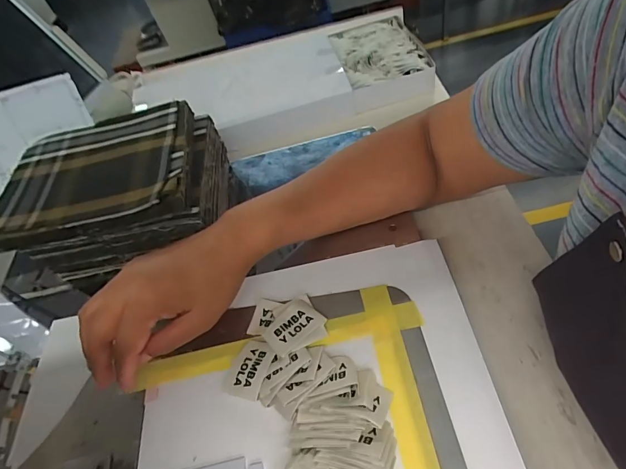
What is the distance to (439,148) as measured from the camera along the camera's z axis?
34.6 centimetres

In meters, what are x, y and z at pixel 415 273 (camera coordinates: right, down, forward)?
(0.097, 0.037, 0.346)

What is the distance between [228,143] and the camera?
53.8 centimetres

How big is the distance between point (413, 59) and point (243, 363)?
460mm

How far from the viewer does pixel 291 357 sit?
30.5cm

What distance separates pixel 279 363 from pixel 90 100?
49.6 centimetres

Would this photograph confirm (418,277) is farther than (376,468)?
Yes

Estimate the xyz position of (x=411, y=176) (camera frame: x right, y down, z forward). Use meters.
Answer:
(0.093, -0.054, 0.350)

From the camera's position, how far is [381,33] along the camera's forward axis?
23.30 inches

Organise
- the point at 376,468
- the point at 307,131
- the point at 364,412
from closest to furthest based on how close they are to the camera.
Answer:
the point at 376,468, the point at 364,412, the point at 307,131

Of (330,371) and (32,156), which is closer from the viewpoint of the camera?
(330,371)

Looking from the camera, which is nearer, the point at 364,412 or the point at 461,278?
the point at 364,412

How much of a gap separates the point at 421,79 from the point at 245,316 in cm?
39.9

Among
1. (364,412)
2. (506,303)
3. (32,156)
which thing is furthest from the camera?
(32,156)

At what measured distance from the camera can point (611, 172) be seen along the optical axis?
20.8cm

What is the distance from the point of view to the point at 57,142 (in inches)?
17.07

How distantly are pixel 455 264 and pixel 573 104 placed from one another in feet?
0.554

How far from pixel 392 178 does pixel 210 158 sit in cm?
18.8

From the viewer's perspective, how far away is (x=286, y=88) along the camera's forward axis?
32.70 inches

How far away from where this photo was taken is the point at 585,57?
0.219 m

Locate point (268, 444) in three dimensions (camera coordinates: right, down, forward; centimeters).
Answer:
(-3.3, 16.0, 28.1)

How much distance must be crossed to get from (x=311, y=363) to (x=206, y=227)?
0.146 m

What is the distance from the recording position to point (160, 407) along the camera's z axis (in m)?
0.321
